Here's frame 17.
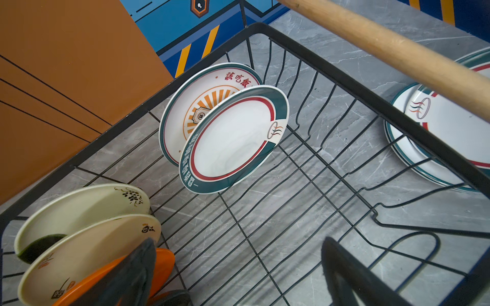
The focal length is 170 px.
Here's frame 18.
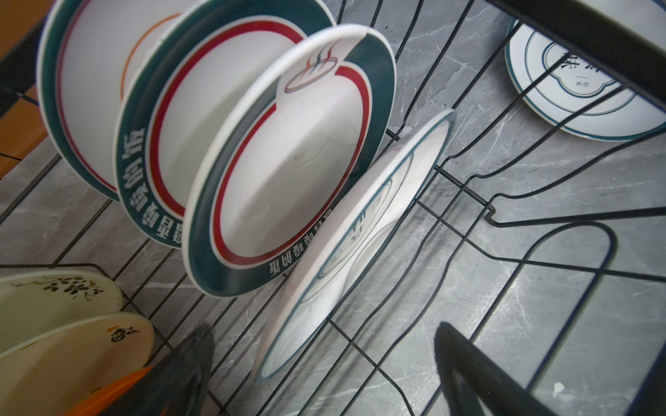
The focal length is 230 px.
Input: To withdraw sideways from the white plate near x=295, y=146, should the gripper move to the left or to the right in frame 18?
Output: Right
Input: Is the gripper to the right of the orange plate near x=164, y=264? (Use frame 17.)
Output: Yes
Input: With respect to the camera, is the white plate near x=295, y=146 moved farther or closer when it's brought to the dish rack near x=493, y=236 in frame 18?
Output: Farther
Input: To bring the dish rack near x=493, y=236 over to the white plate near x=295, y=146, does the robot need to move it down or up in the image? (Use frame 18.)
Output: Up
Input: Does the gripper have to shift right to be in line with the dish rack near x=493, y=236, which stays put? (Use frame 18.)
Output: Yes
